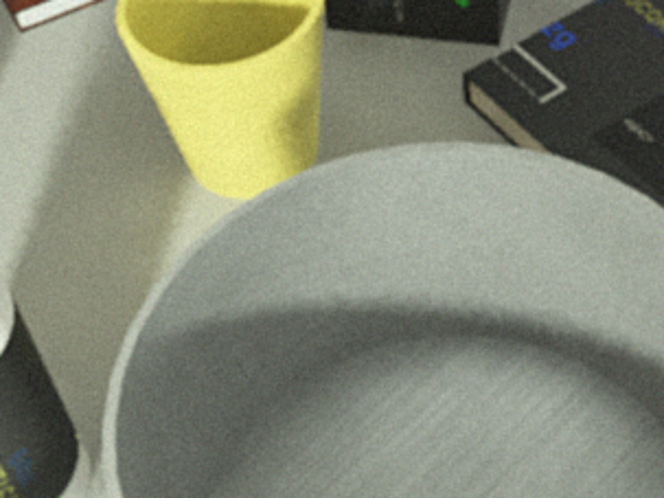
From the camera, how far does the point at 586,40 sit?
1.749 ft

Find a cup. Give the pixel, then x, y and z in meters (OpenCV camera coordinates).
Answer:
(220, 23), at (-0.043, -0.086, 0.523)

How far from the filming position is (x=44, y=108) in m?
0.566

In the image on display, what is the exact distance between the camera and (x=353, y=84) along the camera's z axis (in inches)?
21.86

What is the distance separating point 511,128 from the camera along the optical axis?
0.522 m

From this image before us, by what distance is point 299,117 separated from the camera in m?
0.496
